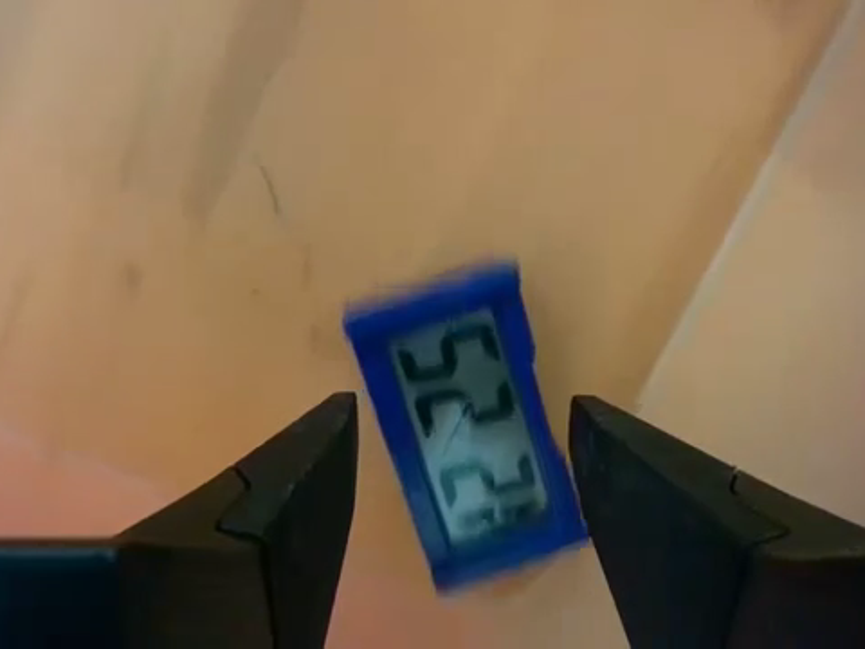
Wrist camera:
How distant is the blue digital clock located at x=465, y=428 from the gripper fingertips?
8 mm, roughly.
